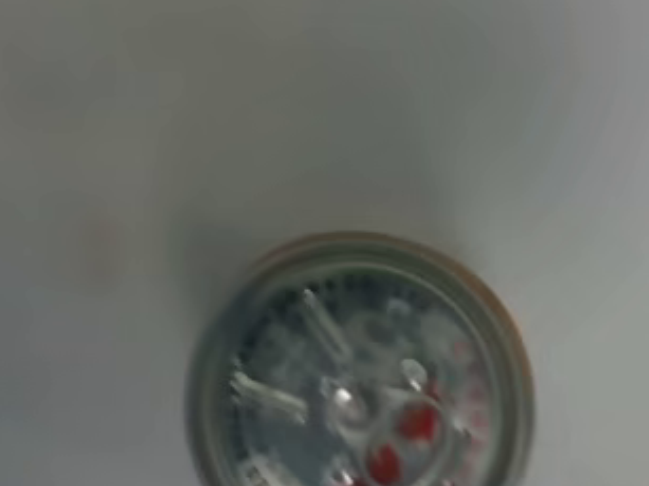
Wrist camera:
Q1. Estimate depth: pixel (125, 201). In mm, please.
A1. 318

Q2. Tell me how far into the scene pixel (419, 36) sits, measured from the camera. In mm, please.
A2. 318

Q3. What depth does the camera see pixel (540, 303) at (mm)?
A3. 308

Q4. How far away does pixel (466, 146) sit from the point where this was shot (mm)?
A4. 314

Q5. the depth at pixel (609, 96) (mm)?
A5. 313

